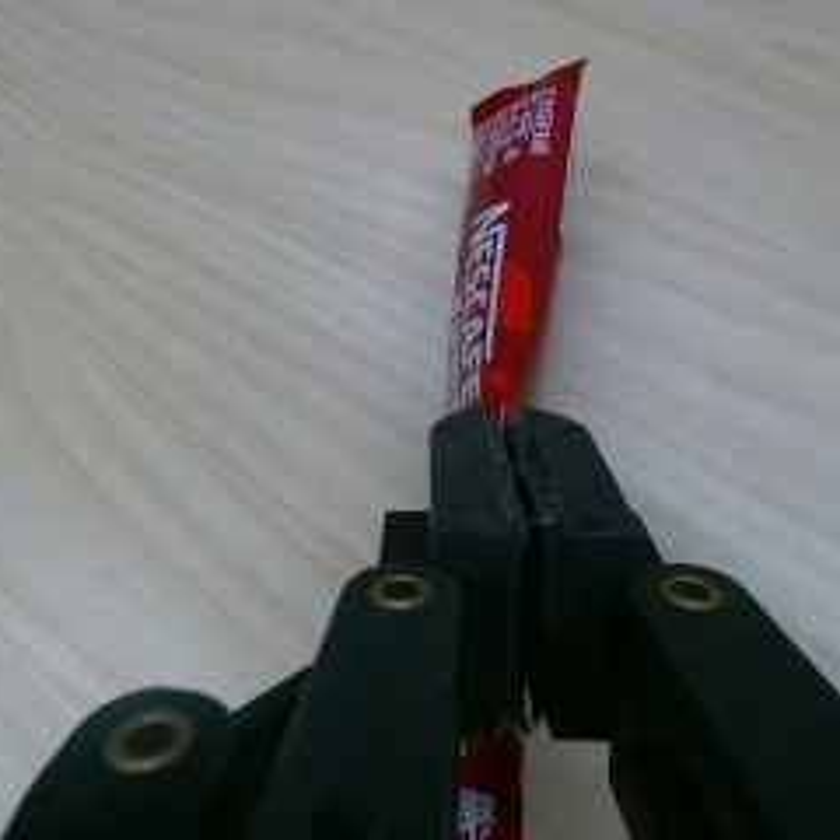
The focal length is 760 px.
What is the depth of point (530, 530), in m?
0.082
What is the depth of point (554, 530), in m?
0.079
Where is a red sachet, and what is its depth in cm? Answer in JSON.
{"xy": [523, 117], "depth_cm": 12.6}
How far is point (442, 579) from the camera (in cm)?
7.4
